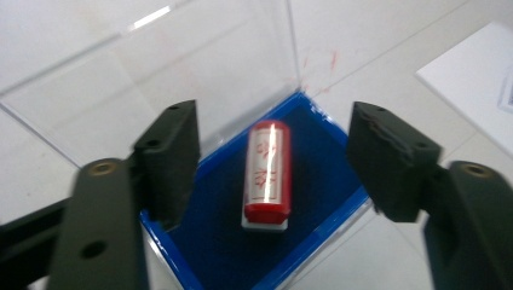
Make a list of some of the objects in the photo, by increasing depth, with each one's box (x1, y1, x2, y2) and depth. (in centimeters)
red can: [242, 120, 292, 231], 13.1 cm
blue tray: [140, 93, 368, 289], 14.5 cm
clear plastic box: [0, 0, 300, 167], 21.8 cm

